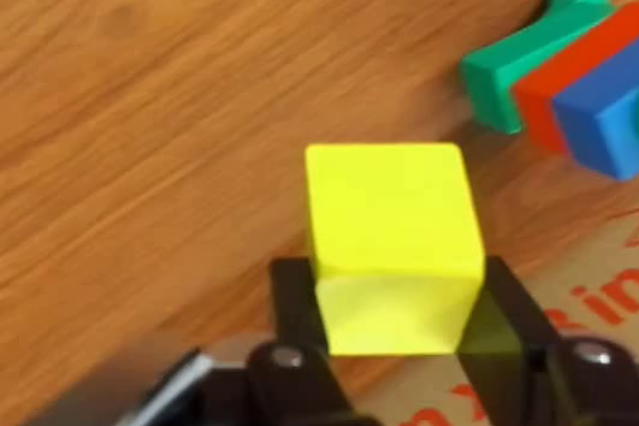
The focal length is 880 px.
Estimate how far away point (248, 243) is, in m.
0.403
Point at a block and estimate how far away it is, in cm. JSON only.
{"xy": [397, 246], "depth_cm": 16.5}
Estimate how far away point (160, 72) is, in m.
0.369
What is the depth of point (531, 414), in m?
0.136
